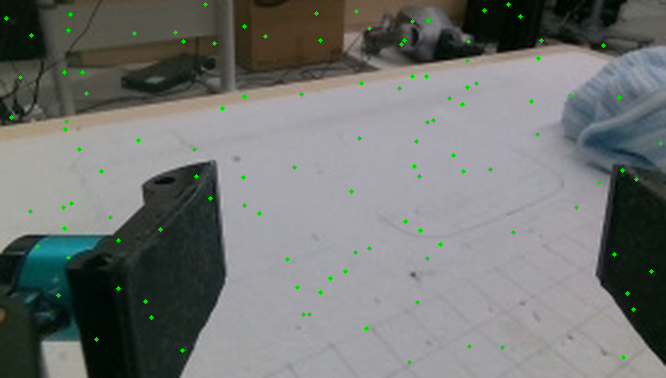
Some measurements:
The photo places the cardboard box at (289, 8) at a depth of 243 cm.
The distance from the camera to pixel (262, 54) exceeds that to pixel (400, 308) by 224 cm.
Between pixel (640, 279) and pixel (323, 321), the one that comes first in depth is pixel (640, 279).
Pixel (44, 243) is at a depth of 8 cm.
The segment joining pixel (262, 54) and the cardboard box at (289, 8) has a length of 25 cm.
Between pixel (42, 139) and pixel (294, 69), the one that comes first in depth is pixel (42, 139).
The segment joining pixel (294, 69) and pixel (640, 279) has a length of 255 cm.
